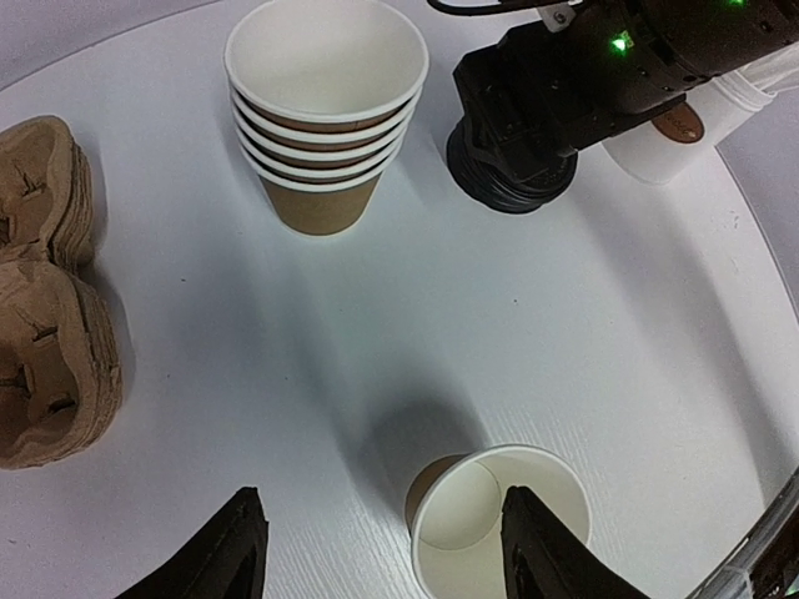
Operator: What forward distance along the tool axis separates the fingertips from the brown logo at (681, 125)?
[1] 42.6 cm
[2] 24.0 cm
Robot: 2
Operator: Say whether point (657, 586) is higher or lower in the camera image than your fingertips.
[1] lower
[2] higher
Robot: 1
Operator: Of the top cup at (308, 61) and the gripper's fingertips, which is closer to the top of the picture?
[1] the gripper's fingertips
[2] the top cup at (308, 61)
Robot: 2
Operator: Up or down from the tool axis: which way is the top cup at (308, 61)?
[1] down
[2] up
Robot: 2
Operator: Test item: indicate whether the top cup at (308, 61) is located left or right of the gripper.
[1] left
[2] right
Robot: 1
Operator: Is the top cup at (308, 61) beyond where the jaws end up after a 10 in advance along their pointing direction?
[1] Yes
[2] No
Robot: 2
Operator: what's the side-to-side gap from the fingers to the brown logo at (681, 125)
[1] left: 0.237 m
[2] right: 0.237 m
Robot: 2
